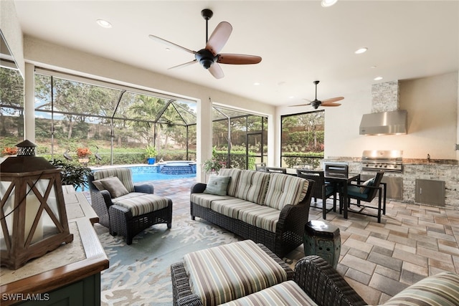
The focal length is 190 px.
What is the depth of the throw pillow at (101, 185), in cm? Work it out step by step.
Opposite edges: (92, 182), (112, 177)
True span ≈ 31.4 cm
Span in pixels = √((112 − 92)² + (182 − 177)²) = 21 px
Distance = focal length × true span ÷ span in pixels = 190 × 31.4 ÷ 21 = 284.1 cm
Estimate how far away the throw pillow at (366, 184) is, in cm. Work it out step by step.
Opposite edges: (373, 177), (362, 193)
True span ≈ 37.3 cm
Span in pixels = √((373 − 362)² + (193 − 177)²) = 19 px
Distance = focal length × true span ÷ span in pixels = 190 × 37.3 ÷ 19 = 373.0 cm
